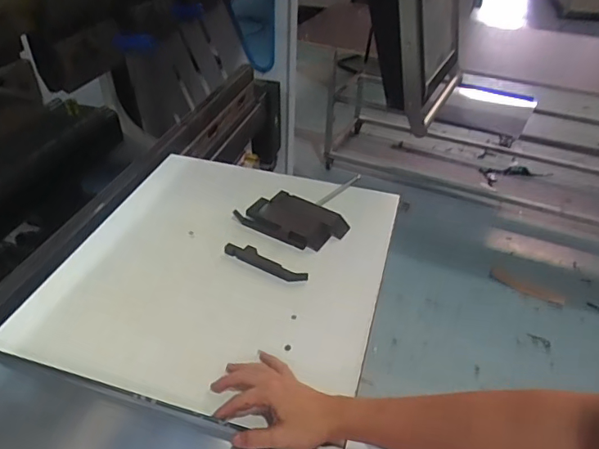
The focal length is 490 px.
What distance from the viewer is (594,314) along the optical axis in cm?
188.2

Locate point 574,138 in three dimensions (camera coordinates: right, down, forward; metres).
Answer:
(1.407, -0.441, 2.538)

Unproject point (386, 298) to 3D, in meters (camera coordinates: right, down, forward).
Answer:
(0.351, 0.297, 1.990)

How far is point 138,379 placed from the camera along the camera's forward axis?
627 millimetres

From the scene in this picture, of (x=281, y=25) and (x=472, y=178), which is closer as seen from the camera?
(x=281, y=25)

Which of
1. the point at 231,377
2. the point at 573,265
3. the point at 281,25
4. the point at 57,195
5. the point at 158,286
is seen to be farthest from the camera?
the point at 573,265

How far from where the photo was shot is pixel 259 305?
723 mm

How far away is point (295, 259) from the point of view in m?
0.804

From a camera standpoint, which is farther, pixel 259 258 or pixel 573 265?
pixel 573 265

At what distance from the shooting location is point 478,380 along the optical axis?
1.752 meters

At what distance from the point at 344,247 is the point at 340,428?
37.1 cm

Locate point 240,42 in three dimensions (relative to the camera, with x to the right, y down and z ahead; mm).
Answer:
(-200, -621, 1667)

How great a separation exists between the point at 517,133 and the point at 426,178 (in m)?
0.487

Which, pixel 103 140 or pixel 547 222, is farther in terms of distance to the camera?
pixel 547 222

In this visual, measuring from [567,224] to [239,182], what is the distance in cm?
187.1

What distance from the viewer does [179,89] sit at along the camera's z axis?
6.184 feet

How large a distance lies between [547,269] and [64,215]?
1.850 m

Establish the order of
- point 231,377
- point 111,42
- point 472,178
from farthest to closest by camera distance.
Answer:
point 472,178 > point 111,42 > point 231,377

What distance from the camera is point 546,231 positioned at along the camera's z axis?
2221 millimetres

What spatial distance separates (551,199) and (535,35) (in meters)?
0.799

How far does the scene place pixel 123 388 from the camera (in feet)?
2.015

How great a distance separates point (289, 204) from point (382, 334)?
3.513 ft

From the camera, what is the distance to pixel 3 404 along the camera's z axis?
23.48 inches
